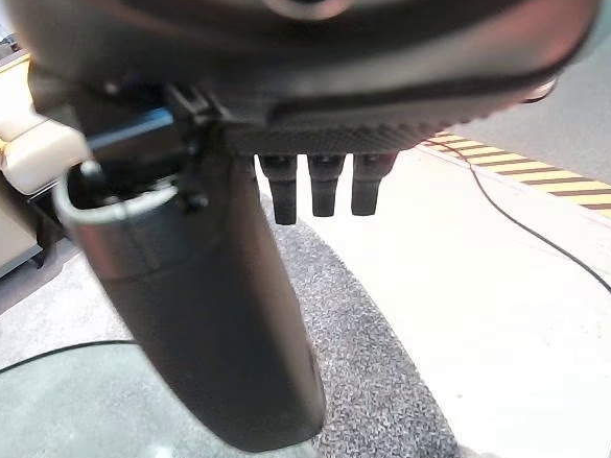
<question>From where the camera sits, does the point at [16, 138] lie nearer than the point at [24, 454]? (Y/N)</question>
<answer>N</answer>
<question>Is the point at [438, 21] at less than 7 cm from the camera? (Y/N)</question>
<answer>Y</answer>
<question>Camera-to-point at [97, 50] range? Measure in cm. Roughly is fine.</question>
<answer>4</answer>
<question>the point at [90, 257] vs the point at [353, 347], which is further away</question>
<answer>point at [353, 347]</answer>
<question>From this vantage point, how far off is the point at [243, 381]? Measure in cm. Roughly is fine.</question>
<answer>6</answer>
